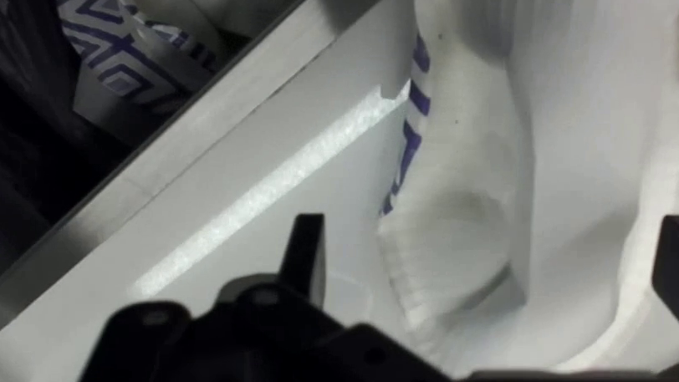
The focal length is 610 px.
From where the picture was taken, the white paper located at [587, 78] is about 7 inches away.
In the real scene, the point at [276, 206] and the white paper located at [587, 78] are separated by 5 inches, point to point.
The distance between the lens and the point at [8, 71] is 18 inches.
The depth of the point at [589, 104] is 7 inches.
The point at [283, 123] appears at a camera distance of 9 inches.
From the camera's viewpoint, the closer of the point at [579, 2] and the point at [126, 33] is the point at [579, 2].
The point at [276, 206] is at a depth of 10 inches.
